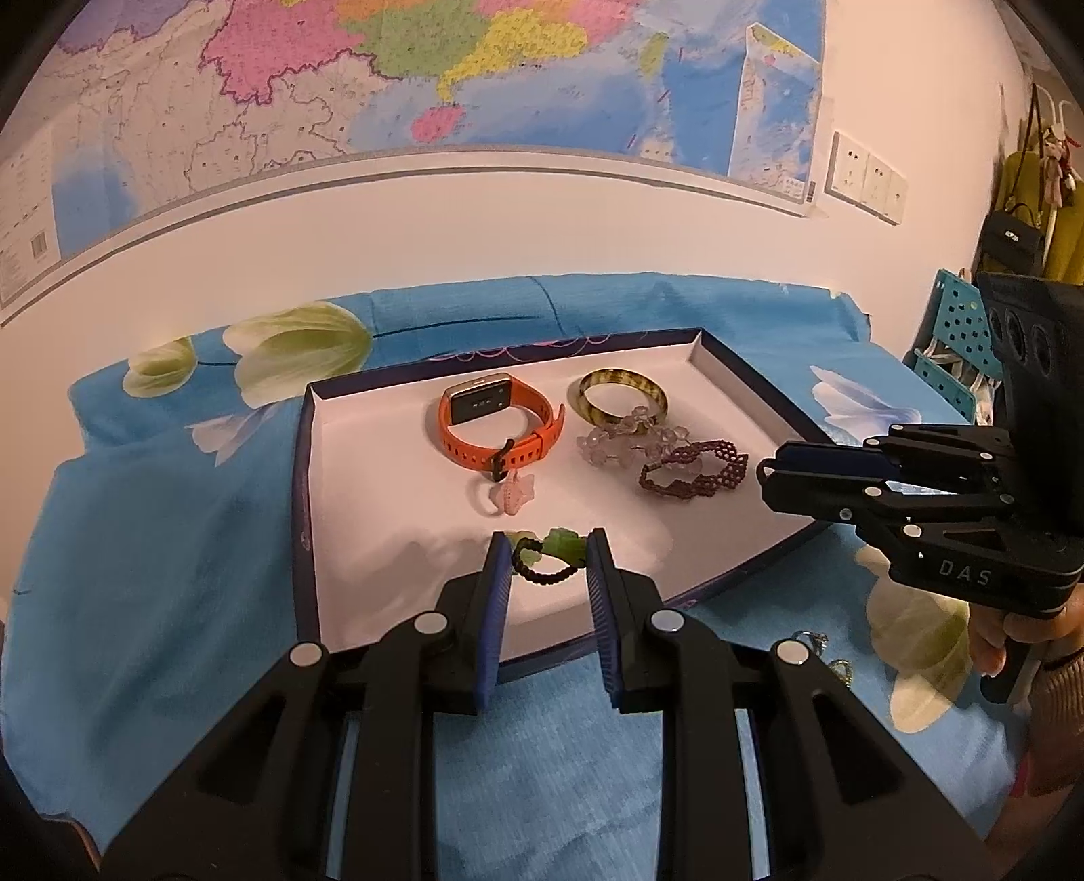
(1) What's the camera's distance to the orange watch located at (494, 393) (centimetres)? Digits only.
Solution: 24.9
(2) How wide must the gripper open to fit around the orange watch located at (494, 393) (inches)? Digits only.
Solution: 2.7
